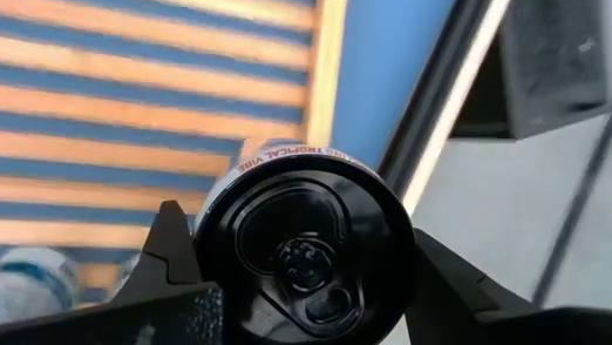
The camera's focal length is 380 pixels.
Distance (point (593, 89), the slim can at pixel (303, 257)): 83.1 cm.
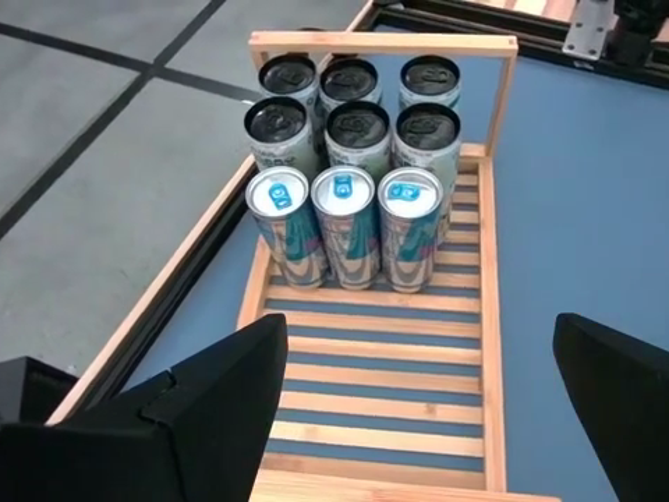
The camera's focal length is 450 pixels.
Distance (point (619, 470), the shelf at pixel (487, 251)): 39.8 cm.
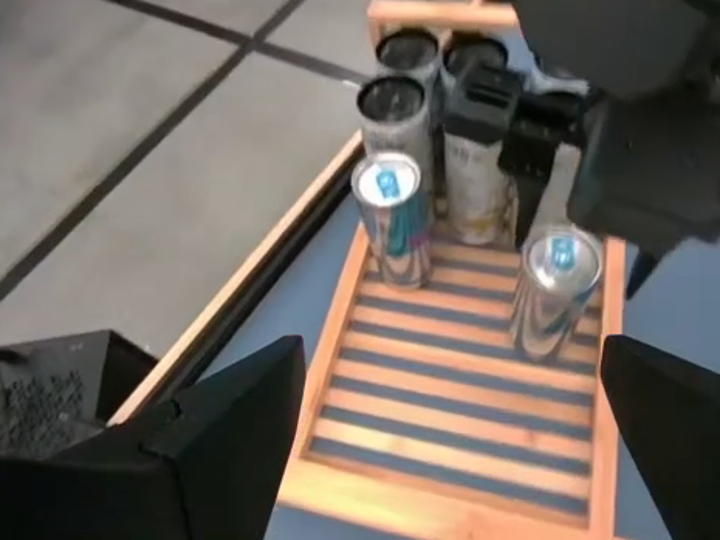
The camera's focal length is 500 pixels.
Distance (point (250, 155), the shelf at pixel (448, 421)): 158.8 cm.
